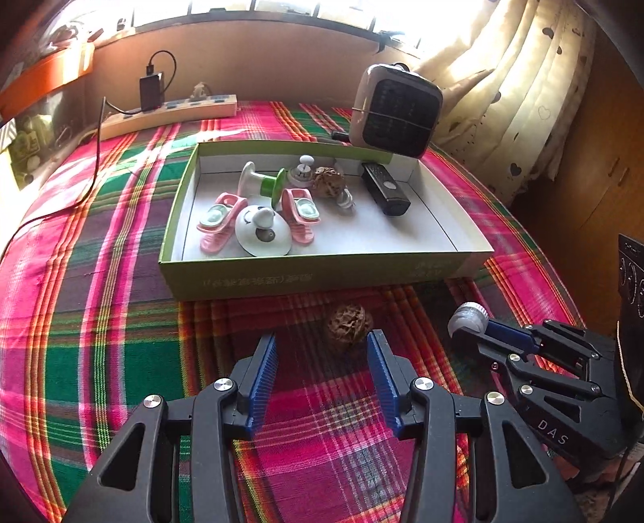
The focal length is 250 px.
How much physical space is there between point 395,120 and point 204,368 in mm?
329

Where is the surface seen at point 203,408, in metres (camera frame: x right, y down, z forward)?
(-0.037, 0.042, 0.062)

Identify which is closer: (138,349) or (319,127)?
(138,349)

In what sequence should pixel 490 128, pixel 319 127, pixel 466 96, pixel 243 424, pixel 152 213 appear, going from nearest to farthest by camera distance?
pixel 243 424
pixel 152 213
pixel 319 127
pixel 466 96
pixel 490 128

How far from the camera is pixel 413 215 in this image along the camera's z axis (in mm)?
234

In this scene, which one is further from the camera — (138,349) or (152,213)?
(152,213)

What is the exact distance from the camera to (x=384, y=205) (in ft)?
0.687

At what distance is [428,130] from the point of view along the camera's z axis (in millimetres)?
274

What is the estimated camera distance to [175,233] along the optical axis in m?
0.128

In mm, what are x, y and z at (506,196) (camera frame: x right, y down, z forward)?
(695, -290, 715)

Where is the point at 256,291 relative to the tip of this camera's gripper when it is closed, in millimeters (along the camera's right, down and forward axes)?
(-37, -25, 5)

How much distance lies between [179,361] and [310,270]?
0.087 meters

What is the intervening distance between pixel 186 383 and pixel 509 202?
42.14 inches

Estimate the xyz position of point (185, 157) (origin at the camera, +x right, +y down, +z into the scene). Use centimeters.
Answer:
(-15.3, -13.0, 22.6)

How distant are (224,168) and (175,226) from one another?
10.9 centimetres

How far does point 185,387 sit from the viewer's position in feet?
0.337

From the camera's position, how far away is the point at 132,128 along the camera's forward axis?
0.261 metres

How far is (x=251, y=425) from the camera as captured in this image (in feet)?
0.210

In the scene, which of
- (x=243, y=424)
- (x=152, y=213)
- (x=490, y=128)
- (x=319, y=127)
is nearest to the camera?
(x=243, y=424)

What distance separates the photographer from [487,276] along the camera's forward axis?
0.688ft

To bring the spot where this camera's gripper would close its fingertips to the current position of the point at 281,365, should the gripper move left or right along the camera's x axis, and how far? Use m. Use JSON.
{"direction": "left", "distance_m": 0.021}

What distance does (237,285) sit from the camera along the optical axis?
0.127m

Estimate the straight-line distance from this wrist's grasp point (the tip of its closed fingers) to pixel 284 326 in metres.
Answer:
0.023

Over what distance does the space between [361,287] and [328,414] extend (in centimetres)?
8.4

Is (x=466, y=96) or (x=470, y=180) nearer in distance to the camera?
(x=470, y=180)

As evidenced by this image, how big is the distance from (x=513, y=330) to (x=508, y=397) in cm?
5.9

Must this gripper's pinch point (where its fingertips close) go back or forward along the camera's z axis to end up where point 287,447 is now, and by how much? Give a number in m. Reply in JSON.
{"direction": "back", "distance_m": 0.034}
